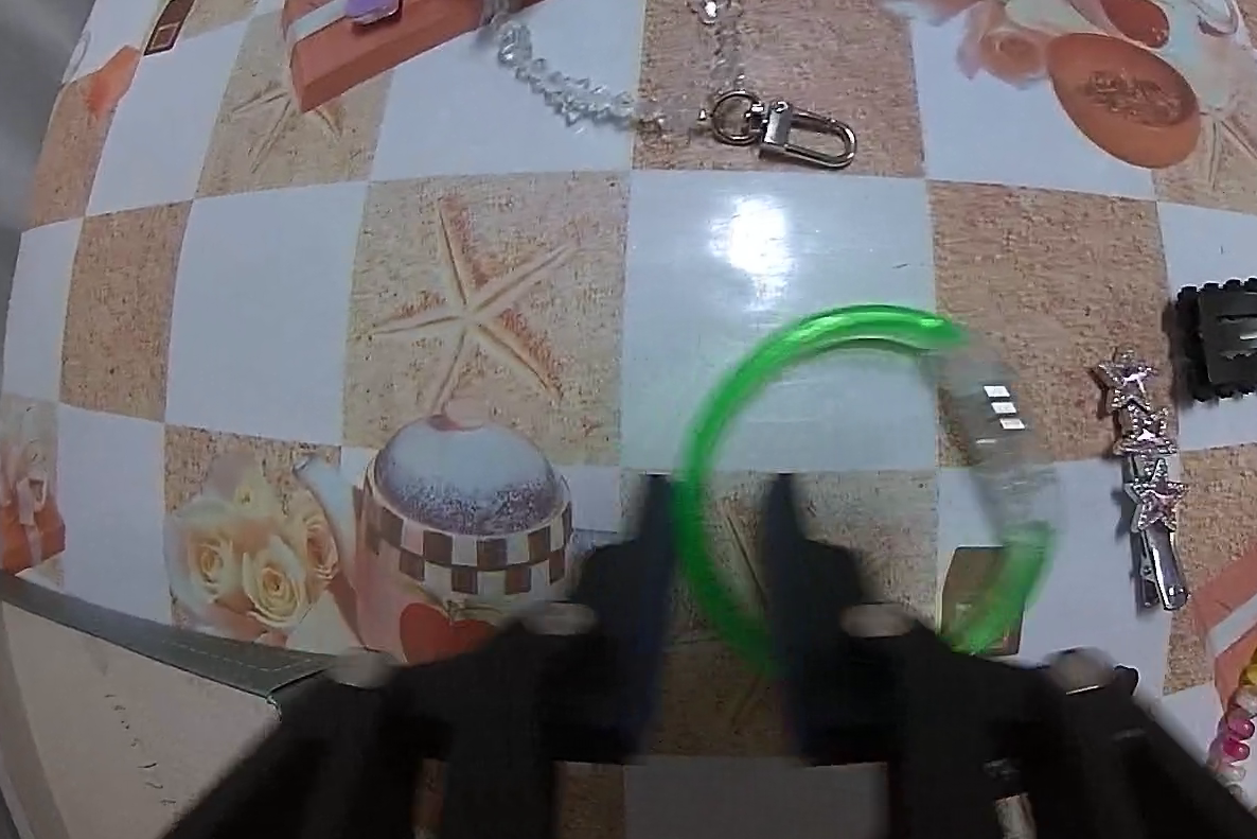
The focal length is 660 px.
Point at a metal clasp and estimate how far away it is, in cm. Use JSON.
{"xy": [741, 120], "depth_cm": 14.3}
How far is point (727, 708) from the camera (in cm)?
12.0
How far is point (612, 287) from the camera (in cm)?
13.6
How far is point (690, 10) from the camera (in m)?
0.149
